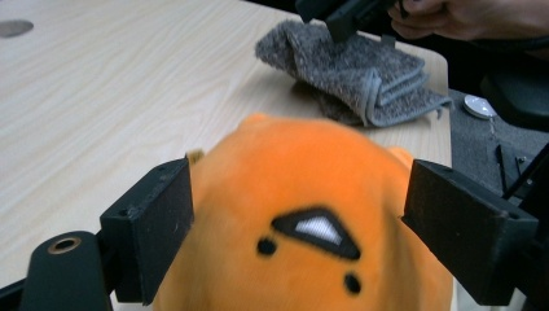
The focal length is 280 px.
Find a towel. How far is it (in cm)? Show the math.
Location: (361, 64)
Endpoints: (255, 50), (443, 105)
Apparent size = √((443 - 255)² + (105 - 50)²) = 196 px
True size ≈ 19.4 cm
Depth = focal length · true size / apparent size = 280 · 19.4 / 196 = 27.7 cm
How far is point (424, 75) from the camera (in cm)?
28.4
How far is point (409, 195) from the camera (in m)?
0.096
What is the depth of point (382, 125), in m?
0.265
